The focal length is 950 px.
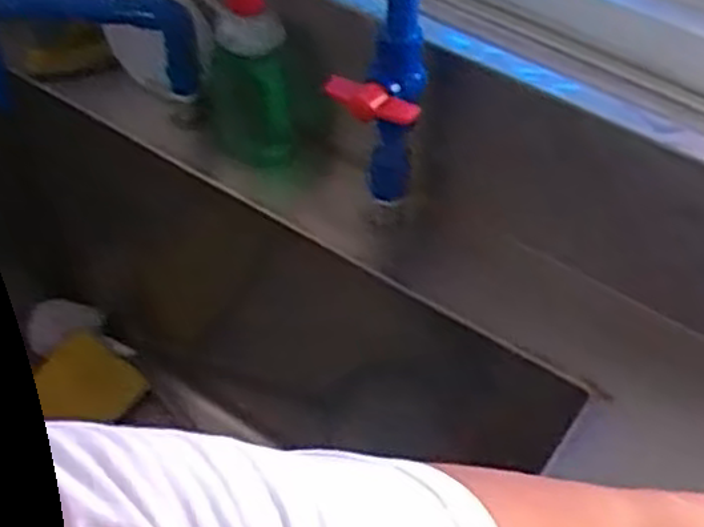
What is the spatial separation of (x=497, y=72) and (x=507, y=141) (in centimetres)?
5.4

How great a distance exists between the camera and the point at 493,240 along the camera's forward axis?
0.71m

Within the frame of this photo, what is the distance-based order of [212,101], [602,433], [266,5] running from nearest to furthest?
[602,433] → [266,5] → [212,101]

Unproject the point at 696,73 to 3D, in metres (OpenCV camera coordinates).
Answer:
(0.235, -0.129, 0.646)

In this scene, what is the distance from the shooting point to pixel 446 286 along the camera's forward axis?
28.52 inches

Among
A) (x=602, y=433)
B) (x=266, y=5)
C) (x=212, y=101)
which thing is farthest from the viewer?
(x=212, y=101)

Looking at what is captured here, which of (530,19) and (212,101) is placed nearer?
(530,19)

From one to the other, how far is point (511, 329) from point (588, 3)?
0.24 meters

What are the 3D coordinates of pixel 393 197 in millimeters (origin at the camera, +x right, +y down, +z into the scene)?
(31, -50, 722)

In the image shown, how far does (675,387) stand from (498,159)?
0.670 feet

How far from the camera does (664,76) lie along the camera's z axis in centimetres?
66.1

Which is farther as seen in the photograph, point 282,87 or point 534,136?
point 282,87

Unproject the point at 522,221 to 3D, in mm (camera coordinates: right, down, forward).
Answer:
(124, -30, 691)

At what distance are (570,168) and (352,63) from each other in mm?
179

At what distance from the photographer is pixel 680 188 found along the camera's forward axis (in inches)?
23.47

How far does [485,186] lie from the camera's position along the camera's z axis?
2.257 ft

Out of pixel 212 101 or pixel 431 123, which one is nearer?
pixel 431 123

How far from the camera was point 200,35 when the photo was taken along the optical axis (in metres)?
0.73

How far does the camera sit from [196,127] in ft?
2.62

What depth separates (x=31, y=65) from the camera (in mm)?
845

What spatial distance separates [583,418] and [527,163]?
178mm

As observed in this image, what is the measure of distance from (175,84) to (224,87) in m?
0.05

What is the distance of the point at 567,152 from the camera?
24.94 inches
